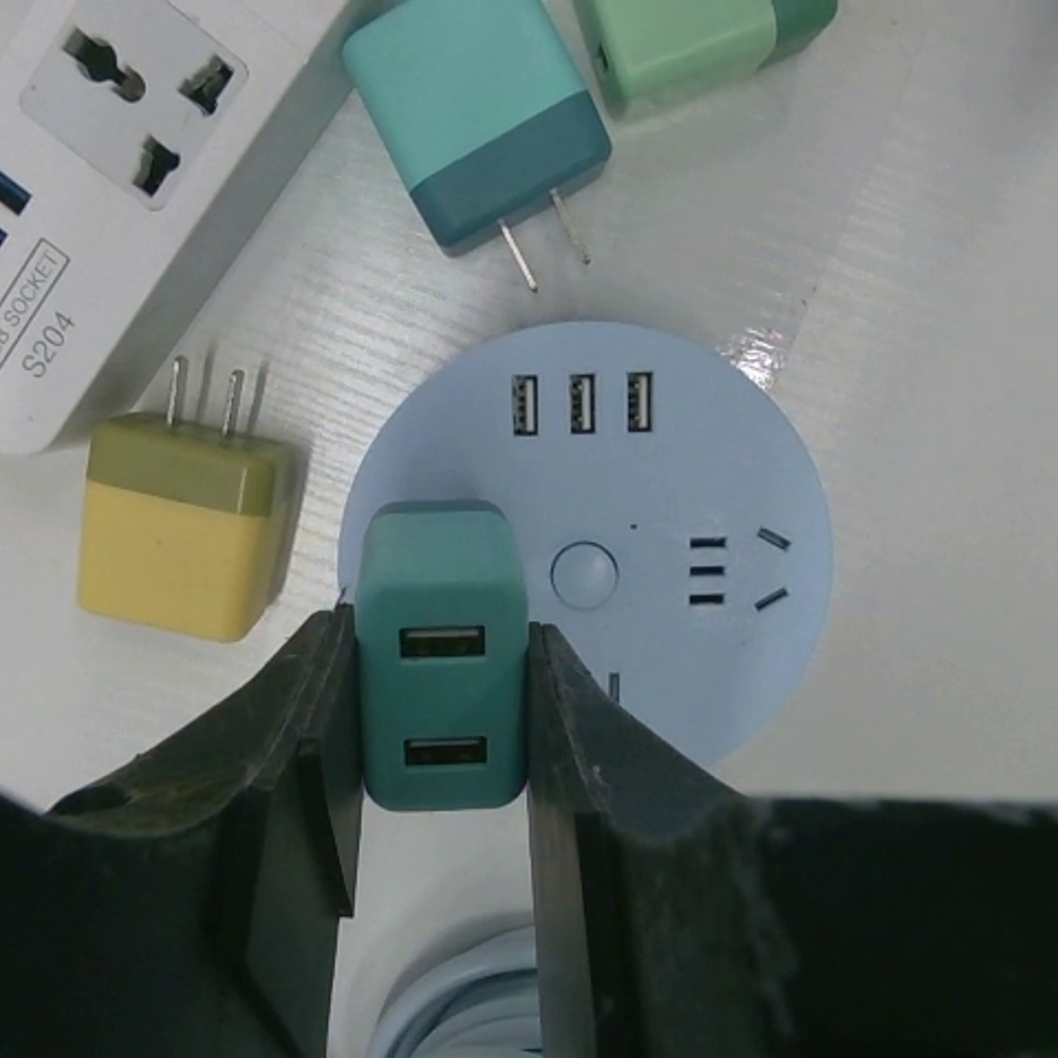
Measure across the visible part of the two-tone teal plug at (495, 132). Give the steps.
Real size ~ 4.0 cm
Edge pixels: (403, 179), (586, 87)
Size in pixels = sqrt((586 - 403)**2 + (179 - 87)**2) = 205 px
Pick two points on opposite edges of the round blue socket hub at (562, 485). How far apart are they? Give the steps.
Real size ~ 10.2 cm
Edge pixels: (401, 406), (823, 615)
Size in pixels = sqrt((823 - 401)**2 + (615 - 406)**2) = 471 px
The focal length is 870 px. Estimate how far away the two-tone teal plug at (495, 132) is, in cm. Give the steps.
Distance from the camera = focal length * real size / size in pixels = 870 * 4.0 / 205 = 17.0 cm
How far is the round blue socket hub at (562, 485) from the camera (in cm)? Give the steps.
Distance from the camera = focal length * real size / size in pixels = 870 * 10.2 / 471 = 18.8 cm
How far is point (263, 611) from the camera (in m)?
0.21
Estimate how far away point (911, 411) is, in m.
0.21
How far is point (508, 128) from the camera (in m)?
0.17
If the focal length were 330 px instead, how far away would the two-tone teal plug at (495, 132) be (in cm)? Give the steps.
Distance from the camera = focal length * real size / size in pixels = 330 * 4.0 / 205 = 6.4 cm
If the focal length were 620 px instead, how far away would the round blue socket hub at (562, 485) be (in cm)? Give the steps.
Distance from the camera = focal length * real size / size in pixels = 620 * 10.2 / 471 = 13.4 cm
